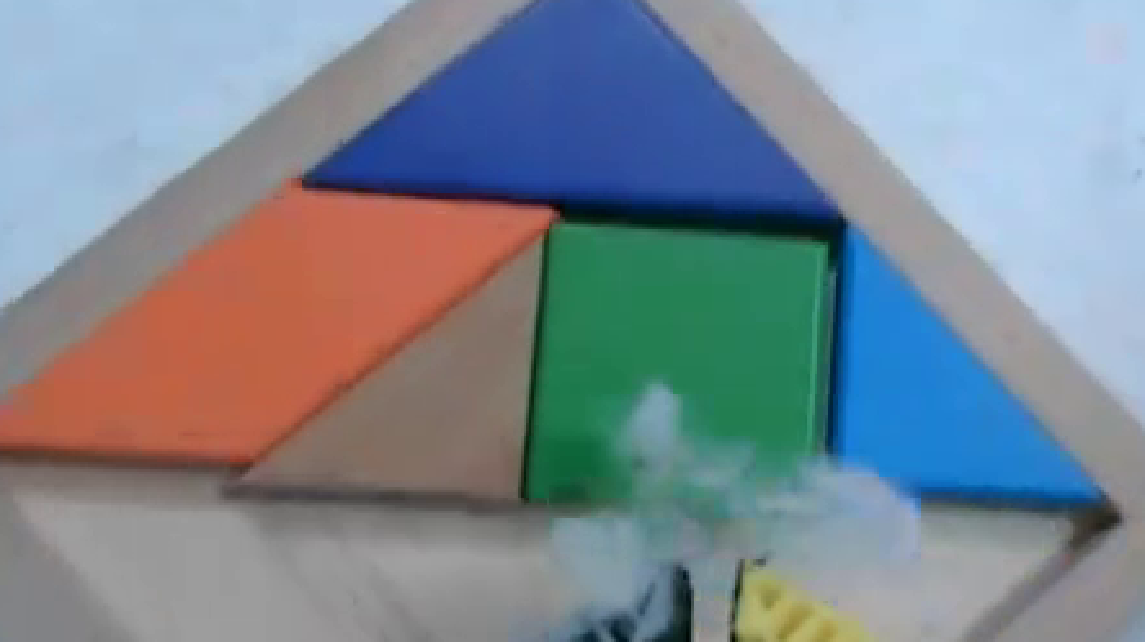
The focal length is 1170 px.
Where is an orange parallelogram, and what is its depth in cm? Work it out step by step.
Location: (266, 321)
Opposite edges: (196, 251), (318, 410)
Size in the image = sqrt((318 - 196)^2 + (410 - 251)^2) = 200 px
Real size ≈ 2.6 cm
Depth = focal length * real size / size in the image = 1170 * 2.6 / 200 = 15.2 cm
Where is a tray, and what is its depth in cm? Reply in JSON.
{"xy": [1017, 321], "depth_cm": 15.6}
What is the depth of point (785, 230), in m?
0.158
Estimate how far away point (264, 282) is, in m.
0.151
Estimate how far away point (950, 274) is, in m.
0.156
